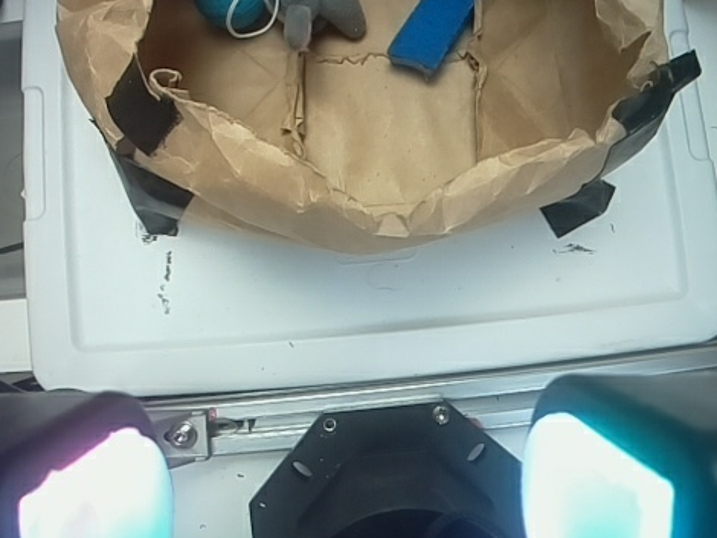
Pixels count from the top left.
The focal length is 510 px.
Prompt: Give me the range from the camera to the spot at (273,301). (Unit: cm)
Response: 29.0 centimeters

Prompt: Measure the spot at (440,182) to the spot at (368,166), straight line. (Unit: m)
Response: 0.043 meters

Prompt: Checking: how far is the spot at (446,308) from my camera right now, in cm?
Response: 29.3 centimeters

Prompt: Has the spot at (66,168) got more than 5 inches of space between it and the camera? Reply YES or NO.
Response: YES

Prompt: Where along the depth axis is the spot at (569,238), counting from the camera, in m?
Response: 0.298 meters

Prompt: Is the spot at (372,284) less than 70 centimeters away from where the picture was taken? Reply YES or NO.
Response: YES

